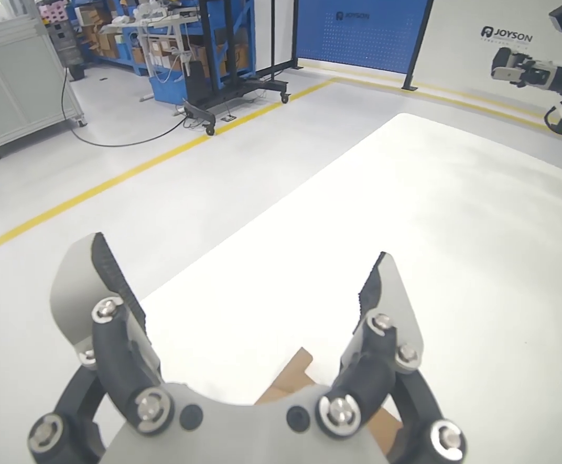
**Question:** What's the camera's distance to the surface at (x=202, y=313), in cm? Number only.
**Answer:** 32.8

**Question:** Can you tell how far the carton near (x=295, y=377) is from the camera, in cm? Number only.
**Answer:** 28.3

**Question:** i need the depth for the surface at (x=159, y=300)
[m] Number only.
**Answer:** 0.336

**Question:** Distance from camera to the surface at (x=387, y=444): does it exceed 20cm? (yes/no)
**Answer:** yes

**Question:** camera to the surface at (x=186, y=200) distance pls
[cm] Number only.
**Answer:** 143.2

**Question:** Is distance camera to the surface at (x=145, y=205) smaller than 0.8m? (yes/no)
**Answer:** no

